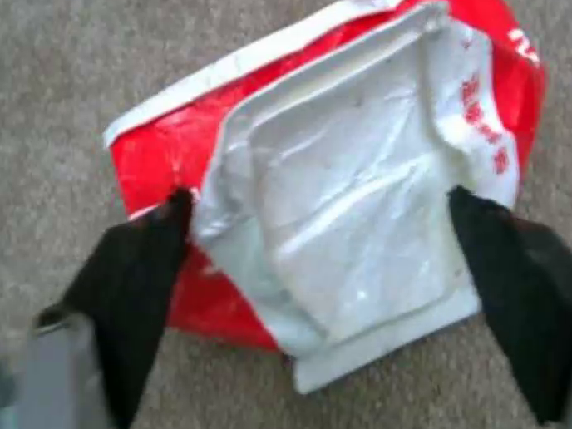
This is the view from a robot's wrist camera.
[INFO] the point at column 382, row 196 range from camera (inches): 4.9
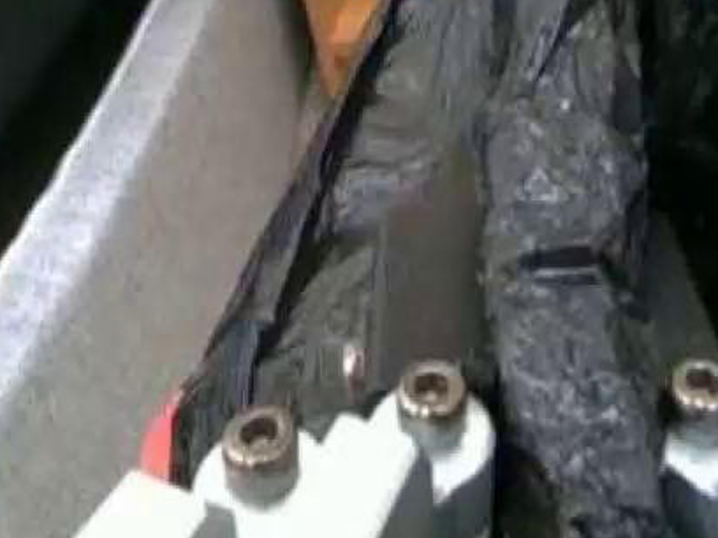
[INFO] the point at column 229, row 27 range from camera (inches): 25.2
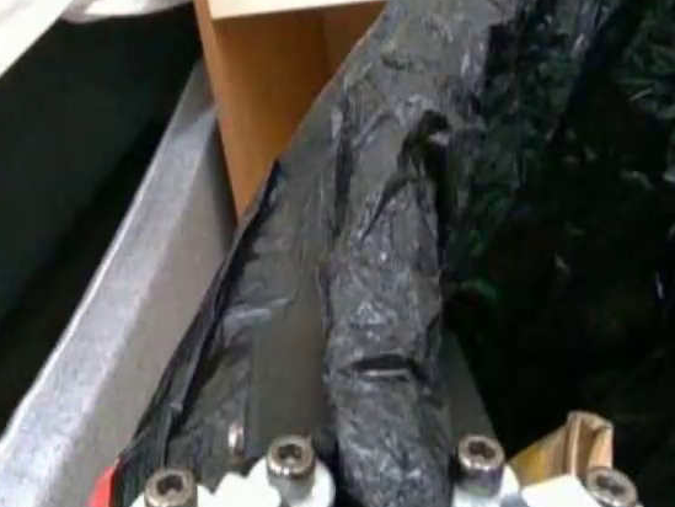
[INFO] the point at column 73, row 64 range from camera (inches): 18.5
